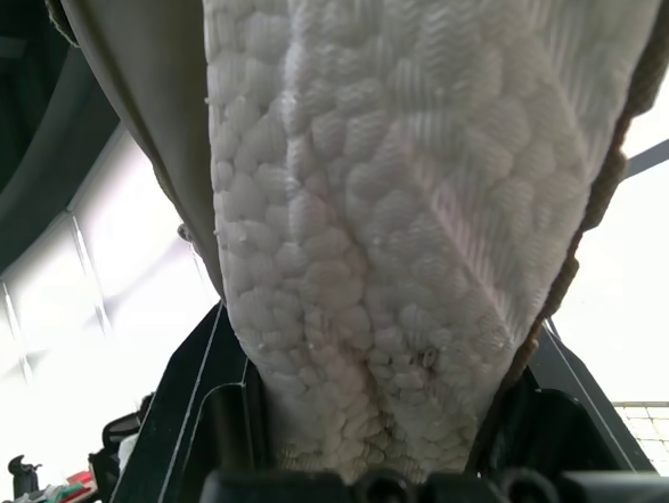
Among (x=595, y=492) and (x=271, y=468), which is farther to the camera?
(x=271, y=468)

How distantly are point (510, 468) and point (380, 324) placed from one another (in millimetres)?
31

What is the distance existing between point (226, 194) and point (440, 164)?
30 mm

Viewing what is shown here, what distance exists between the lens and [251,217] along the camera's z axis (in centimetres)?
6.1

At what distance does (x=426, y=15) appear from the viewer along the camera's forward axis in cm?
5.8

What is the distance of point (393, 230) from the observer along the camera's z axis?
60 mm

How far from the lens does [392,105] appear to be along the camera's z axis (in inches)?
2.42

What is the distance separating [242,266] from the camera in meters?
0.061

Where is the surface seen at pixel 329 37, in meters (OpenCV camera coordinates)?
(-0.001, -0.029, 0.061)

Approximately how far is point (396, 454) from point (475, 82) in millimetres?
59

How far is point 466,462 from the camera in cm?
7.3

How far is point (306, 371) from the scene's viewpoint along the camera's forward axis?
6.2 cm

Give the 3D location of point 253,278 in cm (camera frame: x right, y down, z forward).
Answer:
(-1.1, 0.4, 6.1)

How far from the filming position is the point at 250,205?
6.1 centimetres

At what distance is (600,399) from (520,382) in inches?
0.42

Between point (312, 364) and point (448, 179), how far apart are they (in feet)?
0.105

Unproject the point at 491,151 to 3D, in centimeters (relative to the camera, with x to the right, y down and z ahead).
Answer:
(2.2, -1.4, 6.3)

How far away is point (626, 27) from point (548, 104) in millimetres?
14

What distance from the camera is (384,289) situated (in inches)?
2.32
